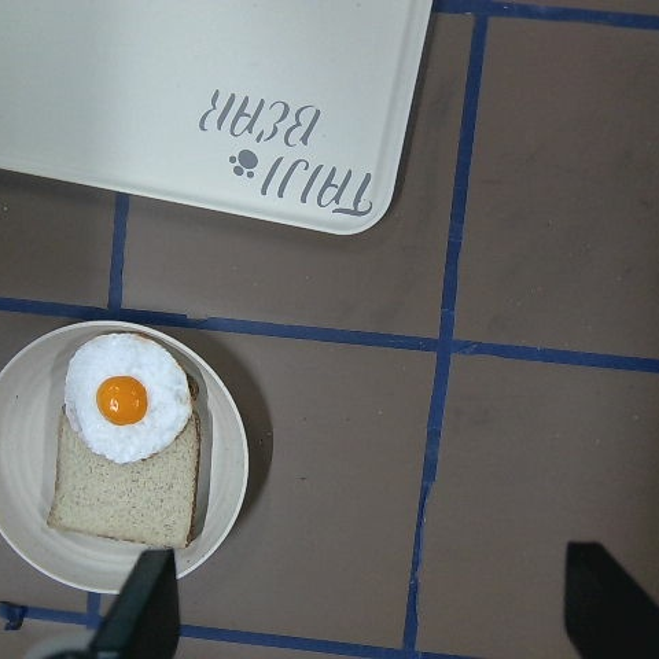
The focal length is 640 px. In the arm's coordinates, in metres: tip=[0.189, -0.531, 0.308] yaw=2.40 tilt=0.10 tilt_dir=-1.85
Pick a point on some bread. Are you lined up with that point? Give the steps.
Bread: pixel (139, 501)
Spot straight below the gripper: (358, 400)
Error right in the image ≈ -0.161 m
Error up in the image ≈ -0.069 m
Image right, in the arm's axes = (cos(yaw), sin(yaw)) = (cos(2.40), sin(2.40)) = (-0.737, 0.675)
Image up, in the arm's axes = (-sin(yaw), cos(yaw)) = (-0.675, -0.737)
Move = error right × image right + error up × image up = -0.161 × (-0.737, 0.675) + (-0.069) × (-0.675, -0.737) = (0.165, -0.058) m
Goal = tip + move = (0.189, -0.531) + (0.165, -0.058) = (0.354, -0.589) m
Length of the move = √(0.165² + (-0.058)²) = 0.175 m
Lined up (within 0.02 m)? 0.175 ≥ 0.02, so no
